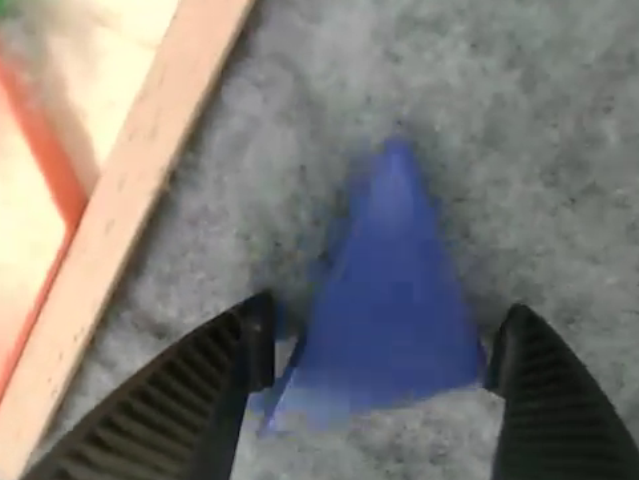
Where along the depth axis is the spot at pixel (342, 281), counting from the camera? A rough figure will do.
11cm
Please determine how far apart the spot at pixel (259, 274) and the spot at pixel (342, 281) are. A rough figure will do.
2cm
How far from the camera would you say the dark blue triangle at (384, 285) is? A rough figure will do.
11cm
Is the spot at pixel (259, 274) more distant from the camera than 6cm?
yes
